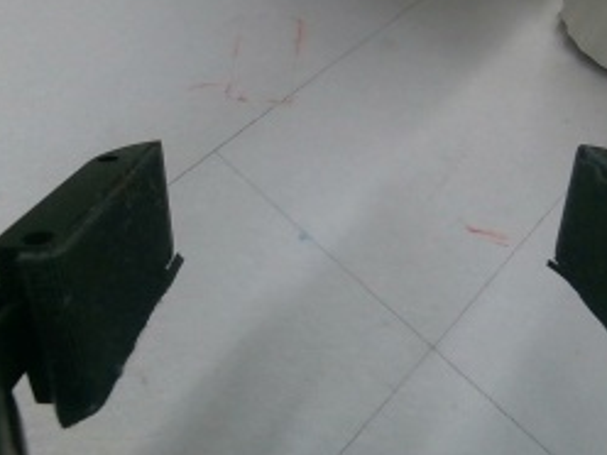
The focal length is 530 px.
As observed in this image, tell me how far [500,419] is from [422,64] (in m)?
0.13

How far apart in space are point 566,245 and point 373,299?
0.211 feet

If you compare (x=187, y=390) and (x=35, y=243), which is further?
(x=187, y=390)

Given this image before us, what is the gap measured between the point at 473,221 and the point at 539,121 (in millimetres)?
52

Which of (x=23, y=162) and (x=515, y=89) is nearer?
(x=23, y=162)

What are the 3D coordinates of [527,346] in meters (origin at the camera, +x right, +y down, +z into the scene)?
(0.063, 0.034, 0.147)

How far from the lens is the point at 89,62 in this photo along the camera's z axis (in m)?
0.19

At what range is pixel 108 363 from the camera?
83mm

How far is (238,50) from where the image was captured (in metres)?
0.20

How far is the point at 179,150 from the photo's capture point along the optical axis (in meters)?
0.17

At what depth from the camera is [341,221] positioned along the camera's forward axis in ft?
0.54

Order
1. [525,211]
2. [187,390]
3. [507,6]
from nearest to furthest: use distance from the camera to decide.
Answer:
[187,390], [525,211], [507,6]

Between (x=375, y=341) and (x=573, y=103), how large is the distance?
0.12m

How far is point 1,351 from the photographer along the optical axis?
0.07 m

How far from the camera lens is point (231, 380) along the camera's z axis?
0.460 feet

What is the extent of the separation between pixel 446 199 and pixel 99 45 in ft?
0.44

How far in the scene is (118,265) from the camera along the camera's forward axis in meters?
0.09

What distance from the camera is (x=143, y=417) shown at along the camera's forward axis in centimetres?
13.5

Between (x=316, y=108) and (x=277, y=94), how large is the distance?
0.01 m

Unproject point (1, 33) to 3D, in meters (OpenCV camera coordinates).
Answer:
(-0.109, -0.071, 0.195)

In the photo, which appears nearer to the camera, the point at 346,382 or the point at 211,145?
the point at 346,382

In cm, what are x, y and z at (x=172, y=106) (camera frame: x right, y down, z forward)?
(-4.4, -4.1, 18.2)

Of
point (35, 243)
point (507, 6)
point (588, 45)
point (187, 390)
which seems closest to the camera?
point (35, 243)
